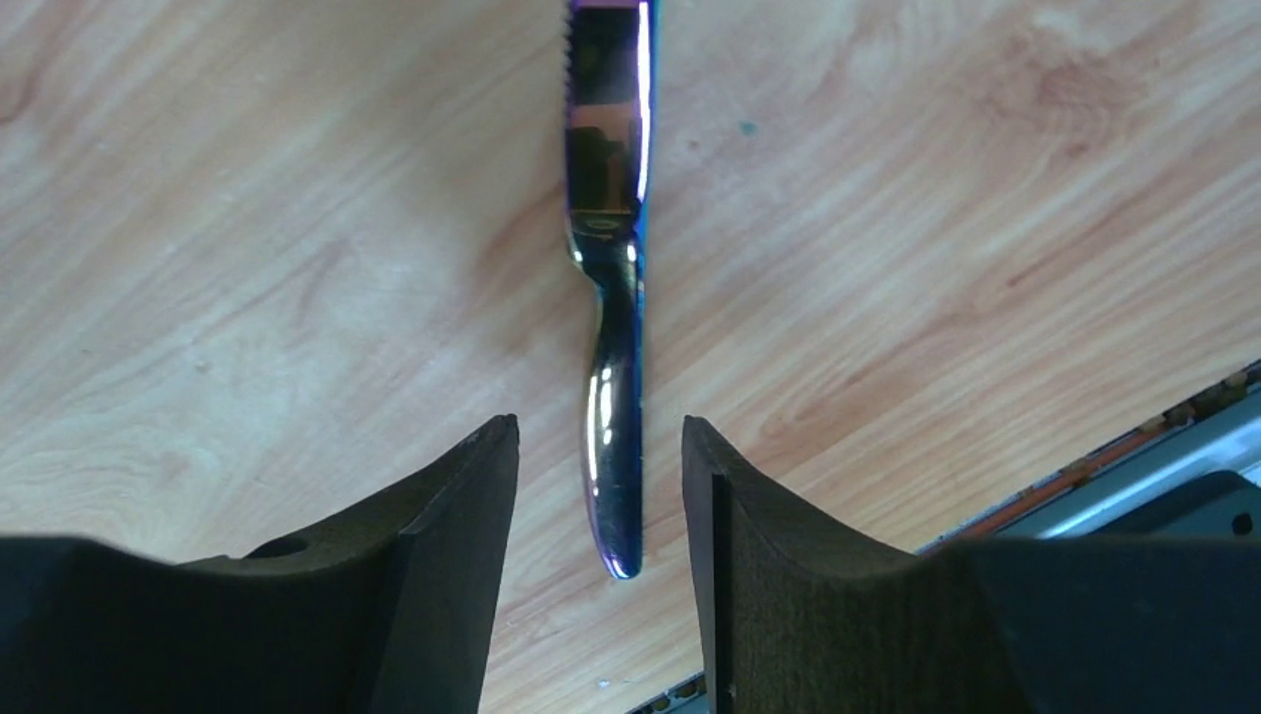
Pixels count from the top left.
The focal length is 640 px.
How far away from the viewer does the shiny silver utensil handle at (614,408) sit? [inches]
The depth of the shiny silver utensil handle at (614,408) is 6.8in.
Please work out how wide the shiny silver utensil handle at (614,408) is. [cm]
The shiny silver utensil handle at (614,408) is roughly 1.5cm across.
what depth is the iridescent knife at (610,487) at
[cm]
The camera sees the iridescent knife at (610,487) at a depth of 18.3cm.
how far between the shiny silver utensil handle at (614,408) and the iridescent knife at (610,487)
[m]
As the crow flies, the shiny silver utensil handle at (614,408) to the iridescent knife at (610,487) is 0.026m.
